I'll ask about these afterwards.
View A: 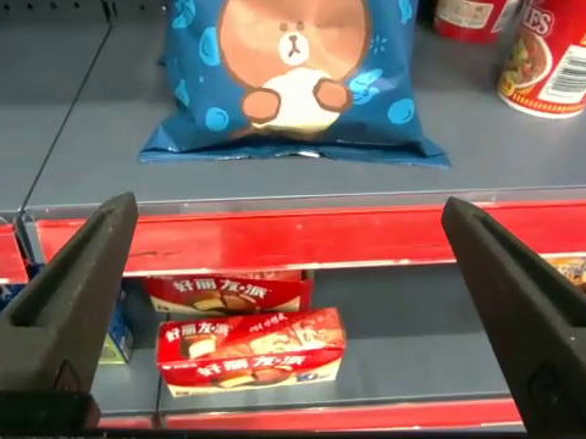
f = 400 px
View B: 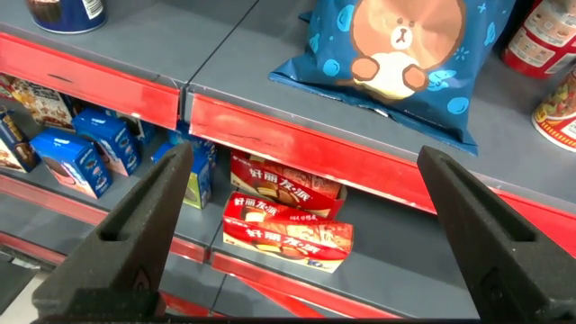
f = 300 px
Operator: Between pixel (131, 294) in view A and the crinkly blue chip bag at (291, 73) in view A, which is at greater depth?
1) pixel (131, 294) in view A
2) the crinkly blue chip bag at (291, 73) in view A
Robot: 1
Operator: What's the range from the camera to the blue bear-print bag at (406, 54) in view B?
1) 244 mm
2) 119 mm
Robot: 1
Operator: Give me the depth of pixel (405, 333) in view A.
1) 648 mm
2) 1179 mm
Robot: 1
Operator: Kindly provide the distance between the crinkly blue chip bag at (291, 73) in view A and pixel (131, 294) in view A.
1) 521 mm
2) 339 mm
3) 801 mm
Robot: 1
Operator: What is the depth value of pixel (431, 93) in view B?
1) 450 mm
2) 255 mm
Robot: 2
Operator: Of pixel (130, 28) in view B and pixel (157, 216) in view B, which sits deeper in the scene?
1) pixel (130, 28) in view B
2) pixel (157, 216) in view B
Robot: 1
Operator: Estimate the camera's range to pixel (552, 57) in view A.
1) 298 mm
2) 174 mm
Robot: 1
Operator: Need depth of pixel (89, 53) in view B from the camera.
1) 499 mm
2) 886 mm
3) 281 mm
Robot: 3
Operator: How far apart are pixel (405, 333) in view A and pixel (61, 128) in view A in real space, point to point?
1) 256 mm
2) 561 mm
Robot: 2
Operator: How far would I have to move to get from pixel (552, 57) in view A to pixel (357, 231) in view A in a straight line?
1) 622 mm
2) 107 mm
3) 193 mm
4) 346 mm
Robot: 3
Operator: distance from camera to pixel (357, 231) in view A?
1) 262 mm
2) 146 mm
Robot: 1
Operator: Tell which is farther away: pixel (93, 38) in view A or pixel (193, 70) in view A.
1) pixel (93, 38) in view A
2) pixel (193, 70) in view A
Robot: 1
